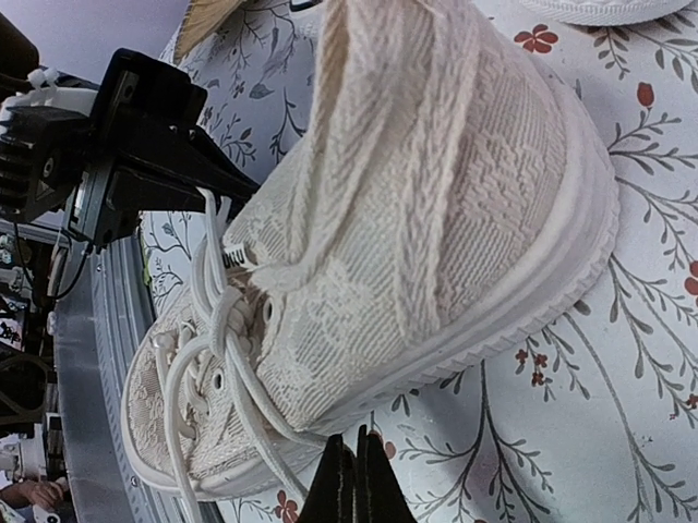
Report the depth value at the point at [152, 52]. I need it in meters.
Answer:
0.534 meters
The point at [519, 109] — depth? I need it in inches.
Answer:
2.6 inches
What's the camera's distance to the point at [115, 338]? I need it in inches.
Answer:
13.0 inches
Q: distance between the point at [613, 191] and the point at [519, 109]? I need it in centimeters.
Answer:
4.7 centimeters
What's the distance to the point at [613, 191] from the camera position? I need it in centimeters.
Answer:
8.7 centimeters
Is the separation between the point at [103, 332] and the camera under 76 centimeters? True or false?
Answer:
true
